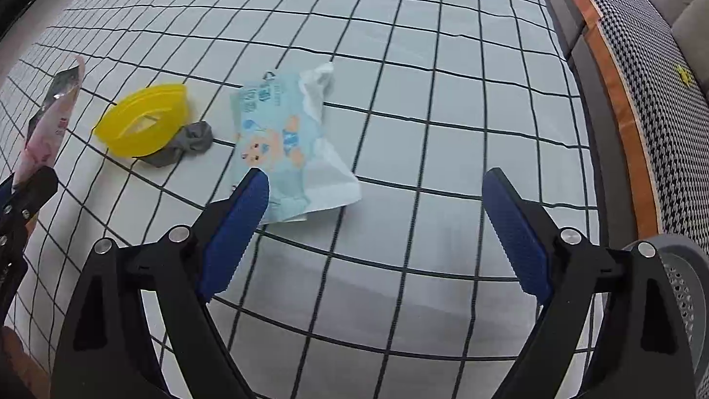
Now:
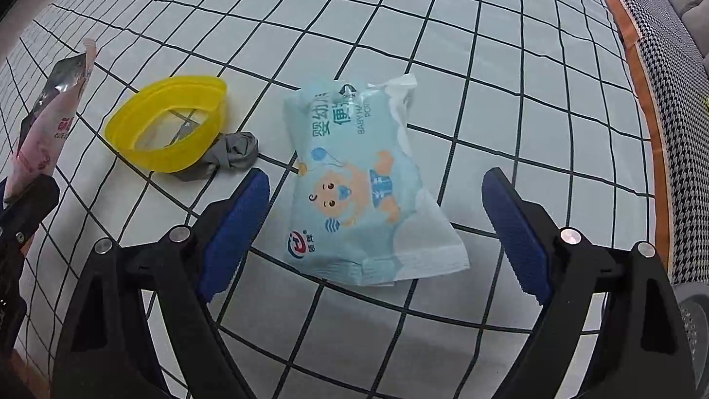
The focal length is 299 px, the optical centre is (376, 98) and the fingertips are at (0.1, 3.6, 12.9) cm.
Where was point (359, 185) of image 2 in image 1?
[275, 142]
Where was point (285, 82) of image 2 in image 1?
[233, 83]
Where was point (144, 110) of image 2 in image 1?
[124, 115]
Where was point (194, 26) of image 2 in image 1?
[162, 48]
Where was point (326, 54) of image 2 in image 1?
[265, 58]
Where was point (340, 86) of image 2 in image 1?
[263, 74]
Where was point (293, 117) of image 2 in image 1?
[236, 105]
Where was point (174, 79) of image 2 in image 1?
[147, 90]
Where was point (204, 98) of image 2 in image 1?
[170, 101]
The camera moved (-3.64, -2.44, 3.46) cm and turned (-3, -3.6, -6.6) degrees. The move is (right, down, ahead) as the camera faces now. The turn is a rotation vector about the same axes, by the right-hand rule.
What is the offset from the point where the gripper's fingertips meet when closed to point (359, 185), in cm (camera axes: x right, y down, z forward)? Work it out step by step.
Match in image 1: (275, 142)
Lens distortion: small
Corrected for the turn = (275, 142) rotated by (3, 3.6, 6.6) degrees = (293, 115)
Shift in y = 115 - 185 = -70 px
Pixels from centre = 115 - 98 = 17 px
Depth = (focal length × move down - pixels from centre × move ahead) / shift = (299 × (-2.44) - 17 × 3.46) / (-70) = (-729.56 - 58.82) / (-70) = -788.38 / (-70) = 11.3 cm
Right of the camera = (x - centre x) × depth / focal length = (359 - 376) × 11.3 / 299 = -0.6 cm
Down from the camera = (y - centre y) × depth / focal length = (185 - 98) × 11.3 / 299 = 3.3 cm
From the fingertips = (right, down, depth) - fingertips = (-0.6, 3.3, 11.3) - (0.1, 3.6, 12.9) = (-0.7, -0.3, -1.6) cm
Is that point where the fingertips would close? yes
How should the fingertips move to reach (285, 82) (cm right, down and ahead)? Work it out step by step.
Match in image 1: (233, 83)
Lens distortion: too large to triangulate
Estimated depth ≈ 18.0 cm
Right of the camera = (x - centre x) × depth / focal length = (285 - 376) × 18.0 / 299 = -5.5 cm
Down from the camera = (y - centre y) × depth / focal length = (82 - 98) × 18.0 / 299 = -1.0 cm
From the fingertips = (right, down, depth) - fingertips = (-5.5, -1.0, 18.0) - (0.1, 3.6, 12.9) = (-5.6, -4.6, 5.1) cm
Is that point where the fingertips would close? no
